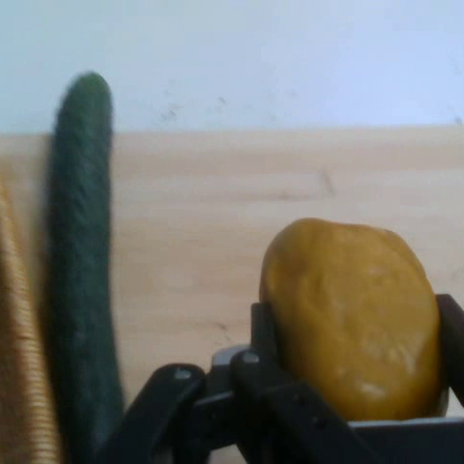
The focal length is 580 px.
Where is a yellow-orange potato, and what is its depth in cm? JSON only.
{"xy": [353, 315], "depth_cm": 15.0}
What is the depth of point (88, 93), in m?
0.39
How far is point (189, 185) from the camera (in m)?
0.39
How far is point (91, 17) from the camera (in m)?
0.50
